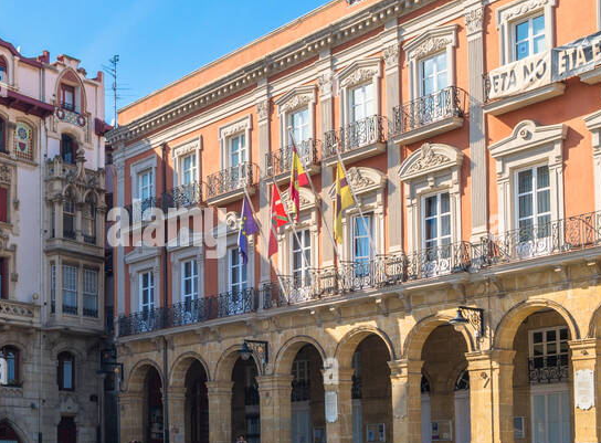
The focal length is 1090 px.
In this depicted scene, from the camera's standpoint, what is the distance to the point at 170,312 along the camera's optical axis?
43495mm

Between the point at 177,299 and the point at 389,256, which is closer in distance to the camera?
the point at 389,256

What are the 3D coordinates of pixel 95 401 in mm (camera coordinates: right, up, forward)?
(-9517, -8387, 49834)

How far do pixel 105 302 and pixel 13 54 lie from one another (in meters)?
12.3

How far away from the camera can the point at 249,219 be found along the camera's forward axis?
39472 mm

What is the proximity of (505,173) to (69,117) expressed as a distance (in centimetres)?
2580

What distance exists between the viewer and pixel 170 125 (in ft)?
151

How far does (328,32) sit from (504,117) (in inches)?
327

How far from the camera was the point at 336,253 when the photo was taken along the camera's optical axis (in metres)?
37.2

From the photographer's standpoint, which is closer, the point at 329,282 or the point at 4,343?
the point at 329,282

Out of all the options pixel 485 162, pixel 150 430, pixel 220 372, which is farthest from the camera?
pixel 150 430

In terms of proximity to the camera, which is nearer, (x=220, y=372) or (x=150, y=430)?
(x=220, y=372)

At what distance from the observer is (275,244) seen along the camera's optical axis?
39728mm

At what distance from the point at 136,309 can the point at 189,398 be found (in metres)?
4.86

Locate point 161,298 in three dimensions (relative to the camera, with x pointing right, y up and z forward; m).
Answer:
(-5.73, -3.19, 44.78)

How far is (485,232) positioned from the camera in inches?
1284

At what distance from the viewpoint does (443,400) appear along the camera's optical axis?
123 ft

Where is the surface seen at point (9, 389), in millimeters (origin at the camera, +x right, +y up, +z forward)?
(-12540, -7242, 45803)

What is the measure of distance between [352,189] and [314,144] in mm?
2772

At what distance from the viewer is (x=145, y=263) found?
45887 mm

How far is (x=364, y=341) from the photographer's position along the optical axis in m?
40.3

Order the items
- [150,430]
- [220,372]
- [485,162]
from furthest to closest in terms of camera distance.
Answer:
[150,430] → [220,372] → [485,162]

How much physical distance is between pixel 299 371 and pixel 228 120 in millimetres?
10241
